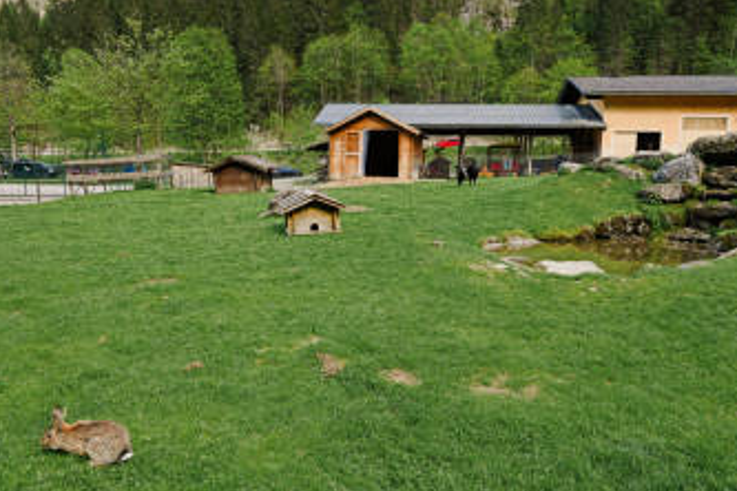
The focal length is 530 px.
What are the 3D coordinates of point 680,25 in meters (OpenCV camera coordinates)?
(42.17, -29.78, 69.68)

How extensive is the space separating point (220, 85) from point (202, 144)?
36.2 ft

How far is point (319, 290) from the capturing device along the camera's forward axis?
11.3 meters

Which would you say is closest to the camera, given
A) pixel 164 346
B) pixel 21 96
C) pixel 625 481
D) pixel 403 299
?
pixel 625 481

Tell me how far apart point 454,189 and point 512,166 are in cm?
1153

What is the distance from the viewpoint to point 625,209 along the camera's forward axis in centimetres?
2114

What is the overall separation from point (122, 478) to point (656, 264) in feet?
51.1

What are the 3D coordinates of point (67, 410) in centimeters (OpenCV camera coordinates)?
(-352, 192, 640)

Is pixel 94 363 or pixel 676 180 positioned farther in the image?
pixel 676 180

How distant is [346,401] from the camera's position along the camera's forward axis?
686 centimetres

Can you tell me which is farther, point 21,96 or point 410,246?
point 21,96

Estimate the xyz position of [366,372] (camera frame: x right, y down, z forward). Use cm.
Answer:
(-2, 181, 764)

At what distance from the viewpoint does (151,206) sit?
75.8 ft

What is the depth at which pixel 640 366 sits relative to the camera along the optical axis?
8181 millimetres

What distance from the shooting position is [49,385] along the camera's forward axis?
6976mm

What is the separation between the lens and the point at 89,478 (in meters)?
5.17

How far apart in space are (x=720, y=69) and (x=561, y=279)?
229 ft

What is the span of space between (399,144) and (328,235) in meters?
17.8

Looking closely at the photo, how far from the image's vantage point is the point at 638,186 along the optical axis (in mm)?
23448

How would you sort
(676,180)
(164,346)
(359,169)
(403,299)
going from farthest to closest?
(359,169)
(676,180)
(403,299)
(164,346)

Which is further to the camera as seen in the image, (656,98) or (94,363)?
(656,98)

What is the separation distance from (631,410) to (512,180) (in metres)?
23.0

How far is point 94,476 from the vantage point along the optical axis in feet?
17.1
